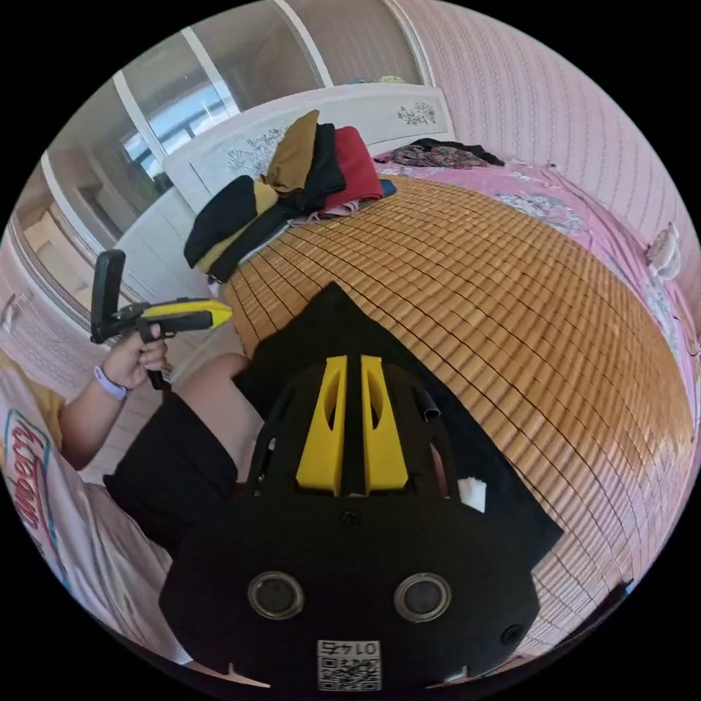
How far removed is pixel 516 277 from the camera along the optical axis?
0.314 m

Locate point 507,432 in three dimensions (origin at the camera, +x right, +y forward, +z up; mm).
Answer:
(197, 209, -96)

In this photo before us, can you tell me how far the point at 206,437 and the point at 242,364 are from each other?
155 mm

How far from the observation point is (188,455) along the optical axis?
0.243m

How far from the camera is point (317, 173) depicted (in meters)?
0.440

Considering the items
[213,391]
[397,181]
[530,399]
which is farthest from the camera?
[397,181]

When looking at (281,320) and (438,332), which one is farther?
(281,320)

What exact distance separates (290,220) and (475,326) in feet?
2.127

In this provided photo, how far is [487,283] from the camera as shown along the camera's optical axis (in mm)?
323

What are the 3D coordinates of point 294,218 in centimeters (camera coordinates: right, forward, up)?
(-19.4, 58.8, 46.5)

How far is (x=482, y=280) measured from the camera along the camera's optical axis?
0.329 meters

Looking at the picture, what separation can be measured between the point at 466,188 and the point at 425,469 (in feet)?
3.006

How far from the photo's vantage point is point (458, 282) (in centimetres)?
34.0

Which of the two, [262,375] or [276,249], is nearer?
[262,375]

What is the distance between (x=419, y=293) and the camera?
1.132ft

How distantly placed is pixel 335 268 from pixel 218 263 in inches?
16.10

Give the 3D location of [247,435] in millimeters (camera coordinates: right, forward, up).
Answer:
(-199, 348, -150)

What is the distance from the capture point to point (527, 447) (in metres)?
0.190

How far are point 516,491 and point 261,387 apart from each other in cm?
40.1

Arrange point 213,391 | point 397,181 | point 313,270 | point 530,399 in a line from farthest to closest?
point 397,181 > point 313,270 > point 213,391 > point 530,399

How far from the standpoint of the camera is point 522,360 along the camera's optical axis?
9.60 inches

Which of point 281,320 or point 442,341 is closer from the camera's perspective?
point 442,341

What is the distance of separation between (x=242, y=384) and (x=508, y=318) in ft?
1.566
